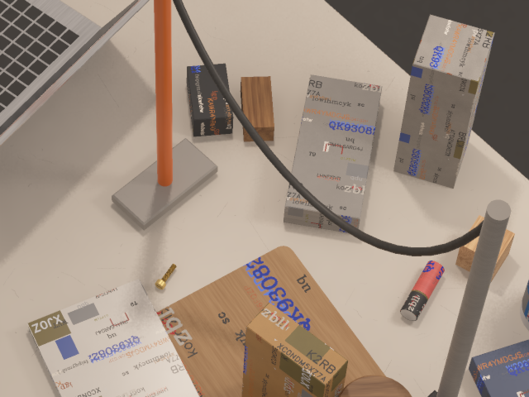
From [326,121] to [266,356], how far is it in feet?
1.233

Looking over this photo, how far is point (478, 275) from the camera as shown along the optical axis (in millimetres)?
1650

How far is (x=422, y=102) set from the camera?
2.003m

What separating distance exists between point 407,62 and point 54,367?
1.372 m

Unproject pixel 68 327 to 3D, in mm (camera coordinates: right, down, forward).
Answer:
(-211, 139, 1993)

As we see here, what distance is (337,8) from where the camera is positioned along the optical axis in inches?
127.74

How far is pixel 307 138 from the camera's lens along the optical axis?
210.8 centimetres

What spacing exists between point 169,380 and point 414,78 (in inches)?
16.24

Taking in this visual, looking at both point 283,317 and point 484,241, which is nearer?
point 484,241

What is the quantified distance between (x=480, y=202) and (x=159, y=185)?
14.39 inches

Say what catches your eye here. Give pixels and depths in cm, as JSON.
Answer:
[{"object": "battery", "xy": [422, 290], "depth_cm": 202.5}]

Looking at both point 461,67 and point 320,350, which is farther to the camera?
point 461,67

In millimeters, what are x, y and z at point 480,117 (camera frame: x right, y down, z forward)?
(366, -138, 3134)

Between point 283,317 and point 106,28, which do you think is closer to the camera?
point 283,317

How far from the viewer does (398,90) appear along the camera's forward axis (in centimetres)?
219.1

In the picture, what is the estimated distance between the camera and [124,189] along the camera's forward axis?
208.3 cm

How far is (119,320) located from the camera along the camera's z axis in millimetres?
2000

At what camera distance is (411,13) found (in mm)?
3245
